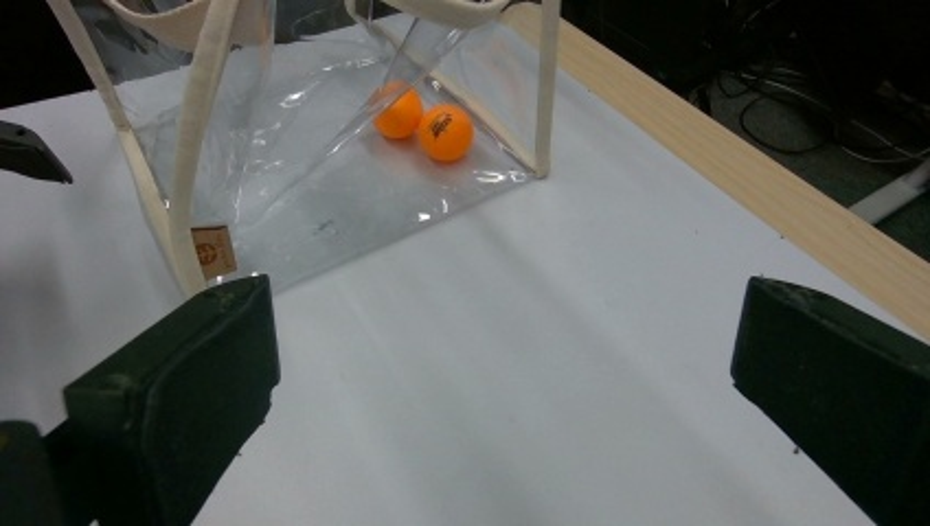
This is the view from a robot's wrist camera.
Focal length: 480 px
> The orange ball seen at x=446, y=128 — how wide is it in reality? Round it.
4 cm
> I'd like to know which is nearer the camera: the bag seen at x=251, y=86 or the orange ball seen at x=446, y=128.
The orange ball
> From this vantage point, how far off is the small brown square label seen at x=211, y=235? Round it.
25 cm
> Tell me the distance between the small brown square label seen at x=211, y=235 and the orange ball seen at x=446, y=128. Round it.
16 cm
